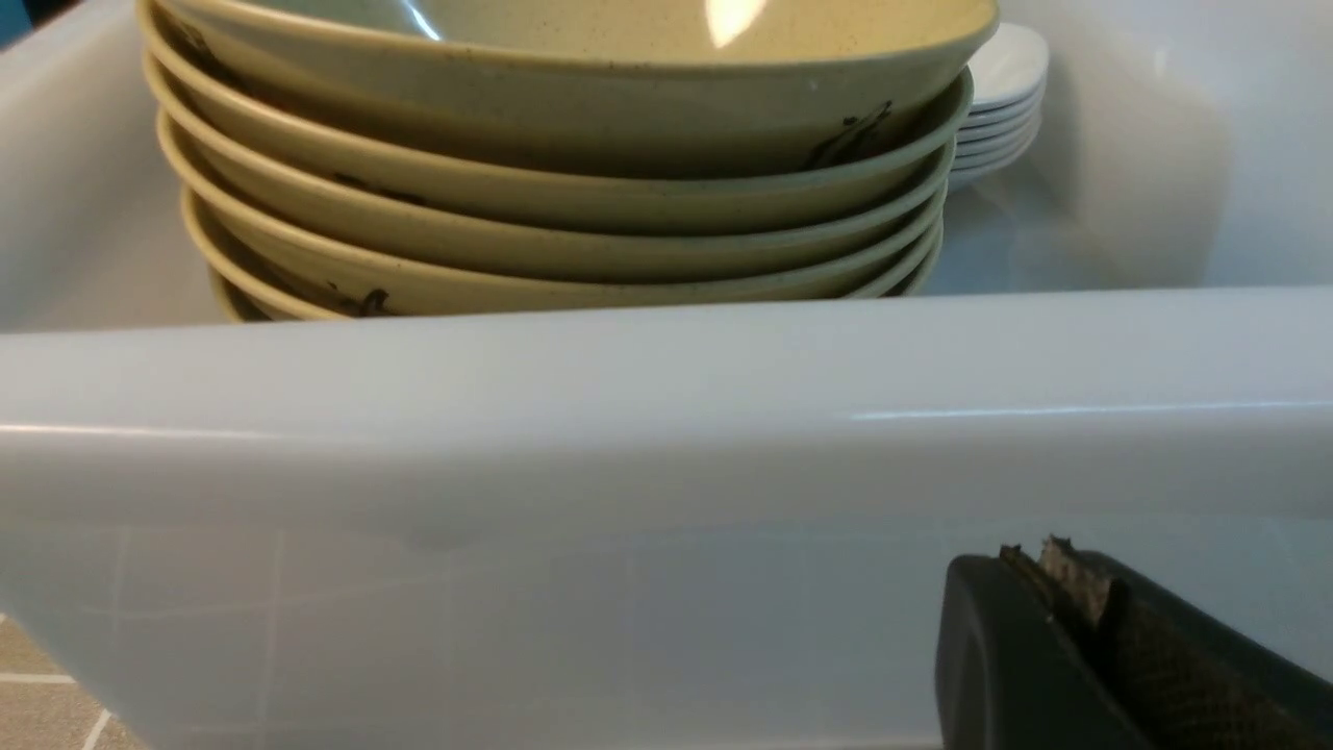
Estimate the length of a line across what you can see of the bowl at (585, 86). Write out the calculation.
Real size ~ 13.9 cm
Opposite edges: (248, 89), (944, 89)
Size in pixels = 944 - 248 = 696 px
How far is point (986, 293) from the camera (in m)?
0.40
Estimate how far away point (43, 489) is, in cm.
11.3
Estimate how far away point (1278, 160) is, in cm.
31.5
